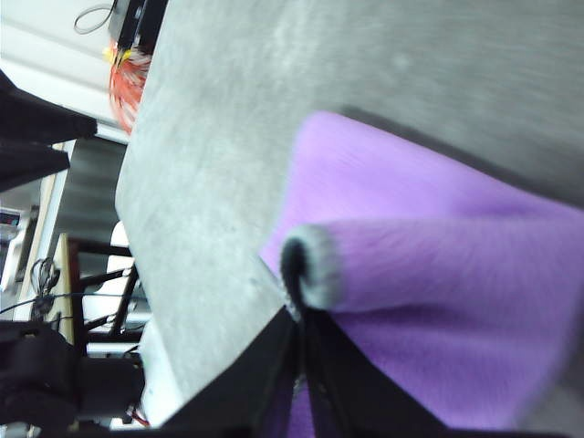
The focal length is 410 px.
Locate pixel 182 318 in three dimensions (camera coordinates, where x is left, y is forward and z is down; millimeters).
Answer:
(109, 384, 94)

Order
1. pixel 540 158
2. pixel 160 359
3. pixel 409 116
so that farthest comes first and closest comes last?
1. pixel 160 359
2. pixel 409 116
3. pixel 540 158

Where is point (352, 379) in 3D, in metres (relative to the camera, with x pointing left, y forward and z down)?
(-0.010, 0.081, 0.032)

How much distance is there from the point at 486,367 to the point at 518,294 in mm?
28

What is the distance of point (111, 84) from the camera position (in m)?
1.717

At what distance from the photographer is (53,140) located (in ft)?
0.982

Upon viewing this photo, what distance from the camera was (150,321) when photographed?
0.455m

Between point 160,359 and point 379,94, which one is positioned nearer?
point 379,94

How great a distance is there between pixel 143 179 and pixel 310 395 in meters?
0.537

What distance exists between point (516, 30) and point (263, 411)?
0.547ft

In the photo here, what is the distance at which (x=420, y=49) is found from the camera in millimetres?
201

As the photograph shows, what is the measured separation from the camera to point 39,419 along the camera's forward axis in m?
0.372

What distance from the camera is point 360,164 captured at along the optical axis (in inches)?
7.88

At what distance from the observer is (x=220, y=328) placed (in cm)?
31.8

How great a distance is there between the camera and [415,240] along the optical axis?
10.5cm

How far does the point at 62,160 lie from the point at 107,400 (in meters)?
0.274

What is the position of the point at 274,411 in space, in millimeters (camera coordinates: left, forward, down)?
(5, 79, 37)

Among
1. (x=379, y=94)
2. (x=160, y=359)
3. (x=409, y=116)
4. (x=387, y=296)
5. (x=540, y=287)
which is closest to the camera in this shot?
(x=387, y=296)

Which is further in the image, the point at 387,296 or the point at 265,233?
the point at 265,233

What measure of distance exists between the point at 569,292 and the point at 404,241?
5.9 centimetres

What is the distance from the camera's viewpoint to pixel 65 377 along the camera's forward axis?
39.1 cm

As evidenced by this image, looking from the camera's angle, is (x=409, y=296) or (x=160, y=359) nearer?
(x=409, y=296)

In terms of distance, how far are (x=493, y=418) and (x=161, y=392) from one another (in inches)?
13.35
